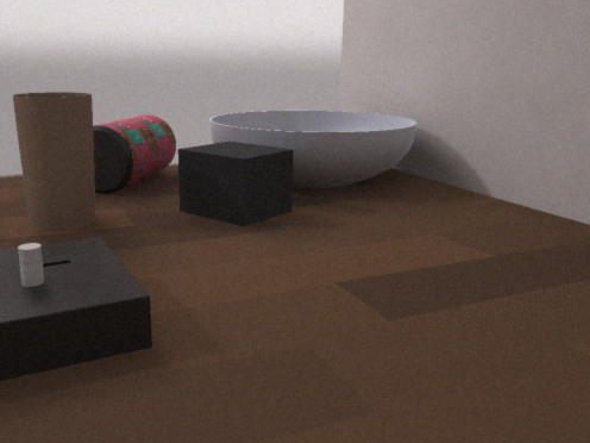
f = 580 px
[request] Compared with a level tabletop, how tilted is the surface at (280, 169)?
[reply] 90°
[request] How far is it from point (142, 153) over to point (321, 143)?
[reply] 17.7 centimetres
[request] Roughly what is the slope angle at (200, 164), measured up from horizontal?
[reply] 90°
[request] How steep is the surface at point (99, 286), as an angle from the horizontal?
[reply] 0°
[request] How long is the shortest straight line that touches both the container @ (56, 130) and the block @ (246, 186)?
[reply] 6.9 centimetres
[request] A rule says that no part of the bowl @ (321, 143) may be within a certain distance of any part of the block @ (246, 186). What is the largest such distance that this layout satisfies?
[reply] 1.6 centimetres
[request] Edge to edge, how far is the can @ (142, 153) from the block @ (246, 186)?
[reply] 7.4 centimetres
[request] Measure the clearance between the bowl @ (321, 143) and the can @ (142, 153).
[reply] 4.5 centimetres
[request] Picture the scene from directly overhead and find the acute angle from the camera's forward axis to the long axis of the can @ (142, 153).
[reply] 9°
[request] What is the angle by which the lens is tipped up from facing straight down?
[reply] 74°
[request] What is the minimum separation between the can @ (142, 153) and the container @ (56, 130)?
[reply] 6.6 centimetres
